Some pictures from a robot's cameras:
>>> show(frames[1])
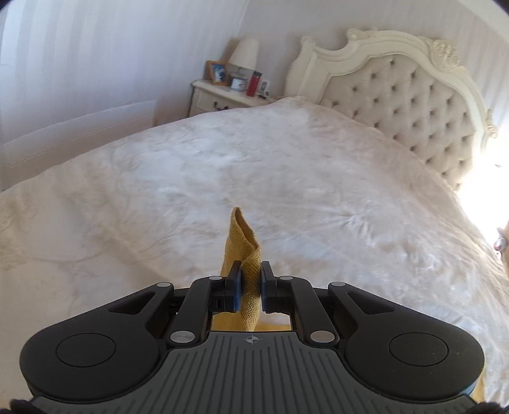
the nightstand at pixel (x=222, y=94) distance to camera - 5 feet
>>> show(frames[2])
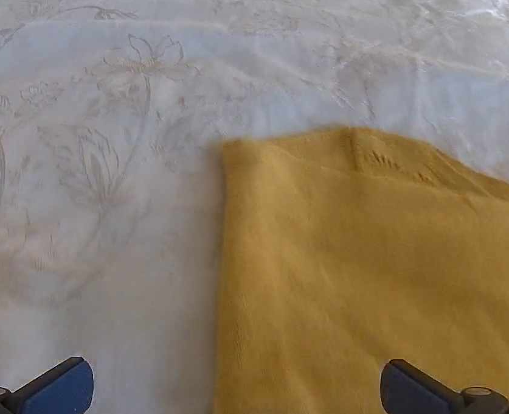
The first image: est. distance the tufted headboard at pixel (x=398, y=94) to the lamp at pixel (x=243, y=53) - 4 feet
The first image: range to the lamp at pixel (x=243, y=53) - 5 feet
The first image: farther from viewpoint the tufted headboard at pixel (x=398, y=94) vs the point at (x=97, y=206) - The tufted headboard at pixel (x=398, y=94)
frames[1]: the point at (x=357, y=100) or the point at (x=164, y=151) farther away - The point at (x=357, y=100)
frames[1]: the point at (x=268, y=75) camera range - 5 feet
